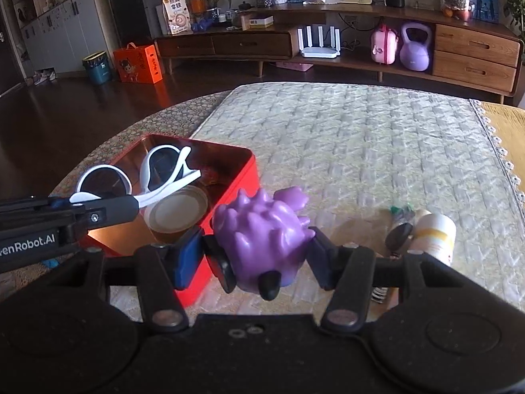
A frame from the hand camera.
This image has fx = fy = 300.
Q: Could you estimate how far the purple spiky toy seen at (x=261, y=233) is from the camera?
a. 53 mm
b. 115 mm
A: b
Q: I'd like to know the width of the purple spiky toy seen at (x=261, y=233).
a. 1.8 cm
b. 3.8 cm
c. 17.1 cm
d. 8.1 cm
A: b
